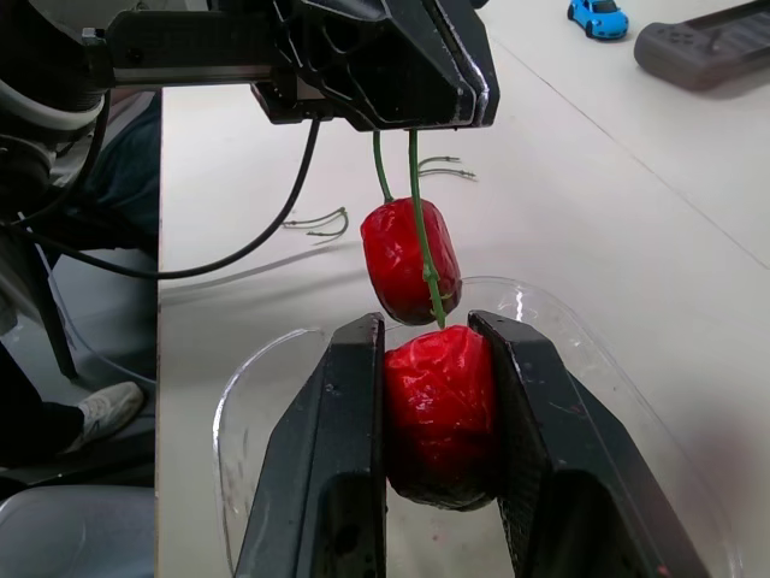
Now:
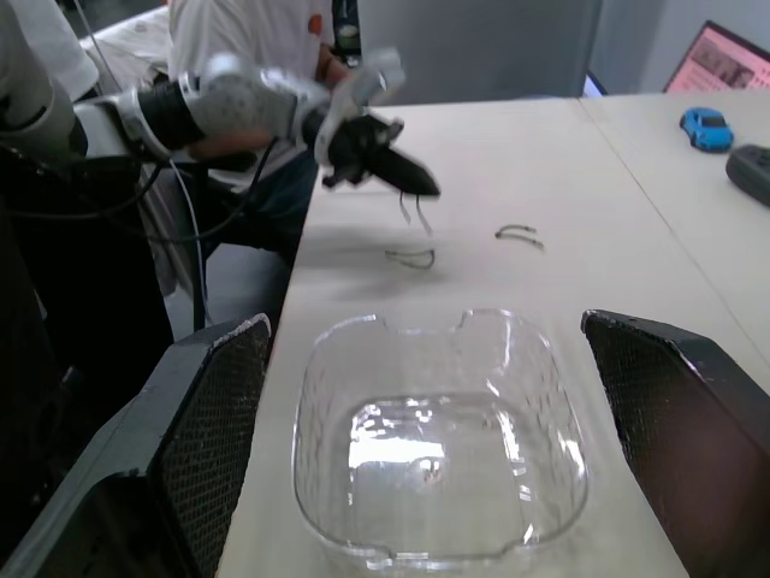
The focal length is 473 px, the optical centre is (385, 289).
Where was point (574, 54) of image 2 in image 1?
out of view
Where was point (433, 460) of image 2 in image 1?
hidden
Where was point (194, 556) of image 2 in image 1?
on the gripper
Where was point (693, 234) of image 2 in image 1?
[628, 131]
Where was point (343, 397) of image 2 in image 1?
hidden
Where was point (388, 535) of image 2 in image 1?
out of view
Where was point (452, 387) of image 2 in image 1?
hidden
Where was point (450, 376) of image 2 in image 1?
hidden
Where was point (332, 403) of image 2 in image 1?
hidden
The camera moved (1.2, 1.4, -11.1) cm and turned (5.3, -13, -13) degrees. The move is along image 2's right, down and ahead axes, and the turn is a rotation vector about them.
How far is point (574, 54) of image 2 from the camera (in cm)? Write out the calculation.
Match in image 1: out of view, so can't triangulate
Depth by eye ≈ 100.9 cm
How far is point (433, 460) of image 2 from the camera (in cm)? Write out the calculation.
Match in image 1: hidden, so can't triangulate
Depth by eye ≈ 31.2 cm
